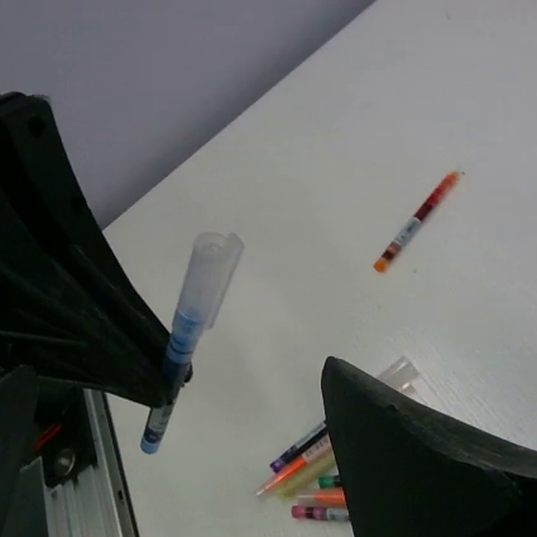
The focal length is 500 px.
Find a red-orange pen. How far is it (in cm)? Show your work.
Pixel: (452, 177)
Endpoints: (377, 270), (456, 172)
Apparent span = √((456 − 377)² + (270 − 172)²) = 126 px
Real span ≈ 11.9 cm
Depth = focal length × real span / apparent span = 500 × 11.9 / 126 = 47.2 cm
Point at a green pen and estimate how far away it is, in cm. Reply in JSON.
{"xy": [326, 480], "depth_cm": 38.1}
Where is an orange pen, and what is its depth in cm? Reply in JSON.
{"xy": [321, 447], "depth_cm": 39.5}
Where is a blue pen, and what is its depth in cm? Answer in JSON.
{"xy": [216, 253], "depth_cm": 13.9}
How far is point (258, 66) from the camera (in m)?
0.70
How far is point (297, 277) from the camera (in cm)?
50.1
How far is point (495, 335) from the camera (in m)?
0.37
